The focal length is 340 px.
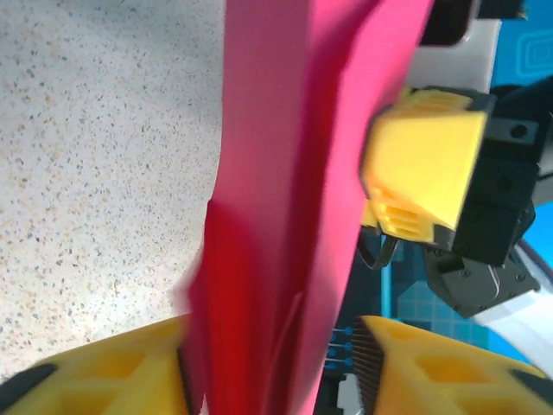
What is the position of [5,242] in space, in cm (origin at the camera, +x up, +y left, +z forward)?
(-1.9, 14.6, 18.0)

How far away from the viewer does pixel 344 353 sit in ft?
2.382

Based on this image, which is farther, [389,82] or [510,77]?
[510,77]

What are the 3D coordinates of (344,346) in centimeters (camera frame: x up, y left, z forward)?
(-30.2, -14.7, 72.7)

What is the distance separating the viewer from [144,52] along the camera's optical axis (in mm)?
288

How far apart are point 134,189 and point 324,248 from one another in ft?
0.805

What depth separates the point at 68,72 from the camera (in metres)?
0.217

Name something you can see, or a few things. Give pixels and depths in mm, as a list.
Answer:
- paper (285, 173): 66 mm

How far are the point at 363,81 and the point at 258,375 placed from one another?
2.67 inches

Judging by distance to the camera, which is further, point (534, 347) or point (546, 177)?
point (534, 347)

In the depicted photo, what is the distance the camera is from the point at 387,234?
14.4 centimetres

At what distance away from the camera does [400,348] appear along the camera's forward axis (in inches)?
2.76

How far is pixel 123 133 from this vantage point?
0.264m

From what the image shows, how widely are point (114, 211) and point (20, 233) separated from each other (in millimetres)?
72

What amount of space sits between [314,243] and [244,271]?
0.024 m

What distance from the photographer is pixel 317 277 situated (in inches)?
2.68

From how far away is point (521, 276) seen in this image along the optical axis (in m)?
0.246
